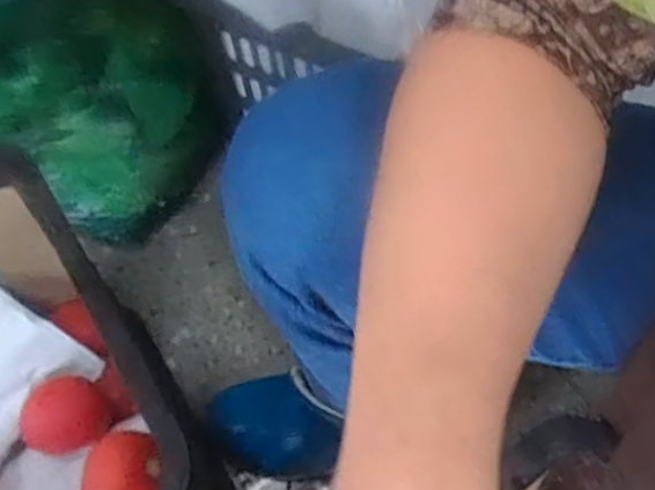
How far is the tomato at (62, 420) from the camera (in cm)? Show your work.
Endpoints: (20, 414), (115, 414)
Real size ≈ 8.7 cm
Size in the image = 115 - 20 = 95 px
Focal length ≈ 710 px
Distance from the camera = focal length × real size / size in the image = 710 × 8.7 / 95 = 65.0 cm
